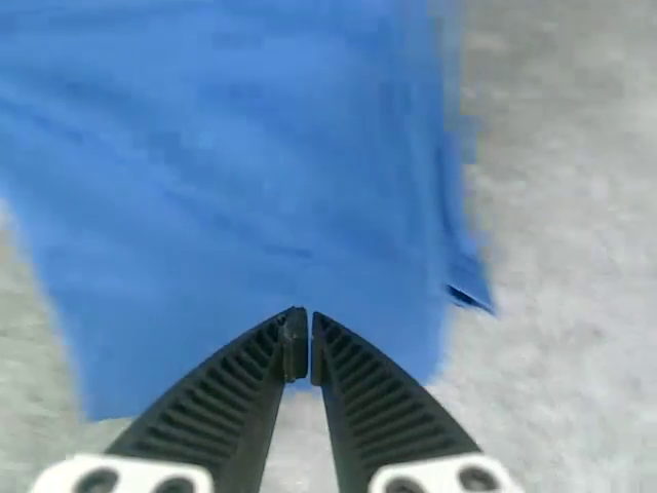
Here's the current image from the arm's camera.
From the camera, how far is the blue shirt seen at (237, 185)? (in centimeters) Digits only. 17.6
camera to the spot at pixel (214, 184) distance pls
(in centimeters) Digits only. 17.6
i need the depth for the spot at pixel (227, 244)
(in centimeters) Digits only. 18.4
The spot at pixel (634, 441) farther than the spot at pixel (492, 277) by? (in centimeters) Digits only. 3.5
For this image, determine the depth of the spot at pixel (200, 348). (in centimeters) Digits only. 19.8
